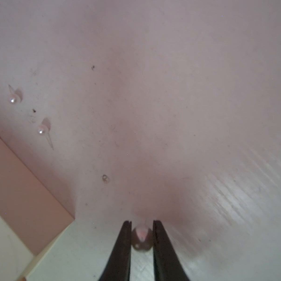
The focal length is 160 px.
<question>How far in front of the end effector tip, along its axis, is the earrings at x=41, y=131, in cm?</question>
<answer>4.2 centimeters forward.</answer>
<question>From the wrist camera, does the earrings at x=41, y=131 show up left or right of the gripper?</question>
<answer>Left, as far as I can tell.</answer>
